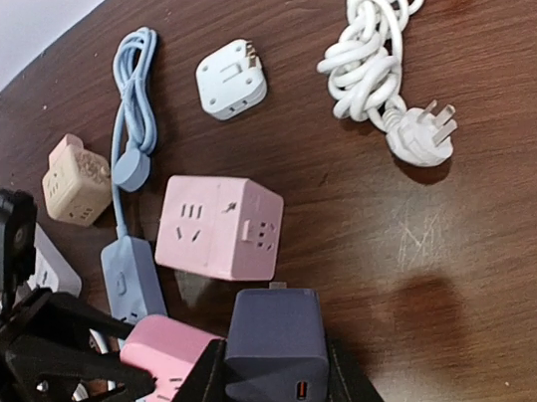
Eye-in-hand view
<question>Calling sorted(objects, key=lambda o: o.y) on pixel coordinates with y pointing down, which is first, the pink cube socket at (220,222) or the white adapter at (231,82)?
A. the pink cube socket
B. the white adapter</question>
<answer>B</answer>
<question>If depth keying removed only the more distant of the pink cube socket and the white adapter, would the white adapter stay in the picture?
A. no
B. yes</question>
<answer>A</answer>
